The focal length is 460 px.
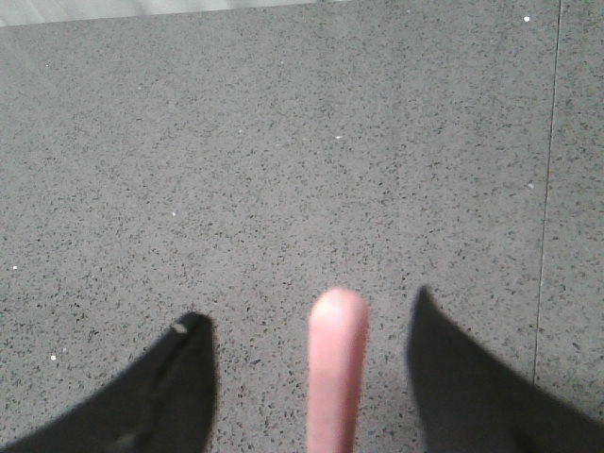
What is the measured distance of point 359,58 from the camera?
17.48 inches

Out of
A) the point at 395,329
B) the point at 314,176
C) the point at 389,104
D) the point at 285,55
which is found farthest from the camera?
the point at 285,55

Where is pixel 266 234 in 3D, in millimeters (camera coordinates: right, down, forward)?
(-24, 14, 349)

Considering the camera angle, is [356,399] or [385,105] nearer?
[356,399]

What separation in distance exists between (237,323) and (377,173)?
152mm

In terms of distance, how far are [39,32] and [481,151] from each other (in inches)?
25.27

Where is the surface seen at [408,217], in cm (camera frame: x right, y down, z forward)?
(7.6, 0.1, 32.4)

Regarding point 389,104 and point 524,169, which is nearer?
point 524,169

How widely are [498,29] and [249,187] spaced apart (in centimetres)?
26.1

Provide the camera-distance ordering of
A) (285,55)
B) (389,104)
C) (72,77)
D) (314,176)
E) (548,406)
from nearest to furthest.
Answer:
(548,406), (314,176), (389,104), (285,55), (72,77)

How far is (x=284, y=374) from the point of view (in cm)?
28.2

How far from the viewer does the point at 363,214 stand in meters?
0.335

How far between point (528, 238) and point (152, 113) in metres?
0.369

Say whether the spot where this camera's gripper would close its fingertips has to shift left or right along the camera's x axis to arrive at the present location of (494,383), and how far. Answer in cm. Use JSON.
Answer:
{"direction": "right", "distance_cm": 2.8}

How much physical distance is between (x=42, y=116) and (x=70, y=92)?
43 millimetres

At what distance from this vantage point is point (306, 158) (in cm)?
38.5

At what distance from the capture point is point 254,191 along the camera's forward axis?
378 mm

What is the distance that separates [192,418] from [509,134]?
1.096 feet

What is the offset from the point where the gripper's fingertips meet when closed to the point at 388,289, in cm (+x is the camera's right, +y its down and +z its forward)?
(5.4, 1.5, 18.0)

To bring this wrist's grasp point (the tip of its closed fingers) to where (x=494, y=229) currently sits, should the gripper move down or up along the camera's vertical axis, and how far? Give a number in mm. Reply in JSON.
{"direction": "up", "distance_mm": 23}

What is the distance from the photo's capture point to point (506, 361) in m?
0.253

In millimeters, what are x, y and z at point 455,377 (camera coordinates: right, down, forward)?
(28, 29, 84)

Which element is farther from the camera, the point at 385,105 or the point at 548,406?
the point at 385,105

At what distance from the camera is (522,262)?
0.930 ft

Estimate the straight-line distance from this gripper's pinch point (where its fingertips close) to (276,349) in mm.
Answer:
184

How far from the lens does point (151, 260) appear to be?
0.363 m

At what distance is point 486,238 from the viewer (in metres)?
0.299
